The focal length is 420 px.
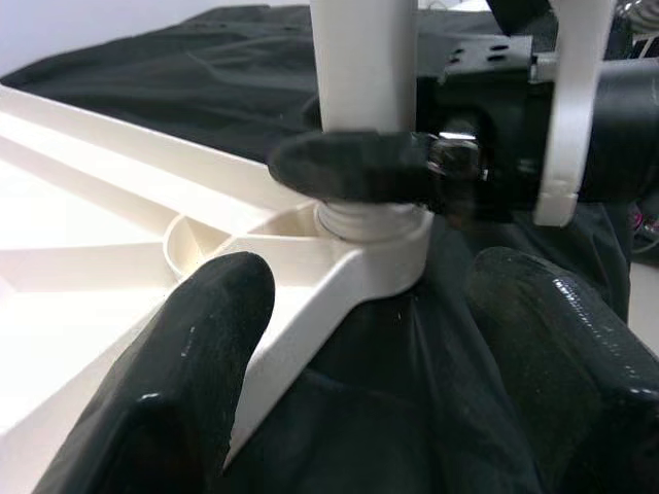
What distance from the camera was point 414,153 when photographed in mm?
133

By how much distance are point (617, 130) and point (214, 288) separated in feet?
0.382

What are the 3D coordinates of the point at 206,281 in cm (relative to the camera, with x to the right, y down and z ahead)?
(-2.4, 0.6, 7.9)

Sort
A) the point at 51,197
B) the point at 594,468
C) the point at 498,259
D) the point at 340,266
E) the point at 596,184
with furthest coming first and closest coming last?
1. the point at 51,197
2. the point at 340,266
3. the point at 596,184
4. the point at 498,259
5. the point at 594,468

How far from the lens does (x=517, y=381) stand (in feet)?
0.255

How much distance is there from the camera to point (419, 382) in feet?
0.539

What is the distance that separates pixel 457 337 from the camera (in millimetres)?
181

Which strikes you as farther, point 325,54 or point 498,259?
point 325,54

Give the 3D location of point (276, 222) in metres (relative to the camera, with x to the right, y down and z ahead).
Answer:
(-0.028, -0.012, 0.210)

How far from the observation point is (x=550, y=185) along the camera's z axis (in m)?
0.122

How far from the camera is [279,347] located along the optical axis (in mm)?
139

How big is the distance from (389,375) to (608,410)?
118 millimetres

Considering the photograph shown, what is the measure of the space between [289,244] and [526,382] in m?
0.129

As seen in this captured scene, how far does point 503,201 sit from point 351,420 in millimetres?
95

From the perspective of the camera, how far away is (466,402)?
153 millimetres

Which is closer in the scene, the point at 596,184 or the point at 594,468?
the point at 594,468

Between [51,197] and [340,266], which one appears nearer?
[340,266]

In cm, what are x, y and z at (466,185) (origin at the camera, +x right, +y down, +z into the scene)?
(4.3, -2.0, 13.2)

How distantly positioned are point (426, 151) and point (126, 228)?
7.51 inches

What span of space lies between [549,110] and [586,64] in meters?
0.015

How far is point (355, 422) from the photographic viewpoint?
15.4 cm

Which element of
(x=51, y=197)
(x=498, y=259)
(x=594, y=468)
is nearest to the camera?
(x=594, y=468)

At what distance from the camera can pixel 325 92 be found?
15.6 cm
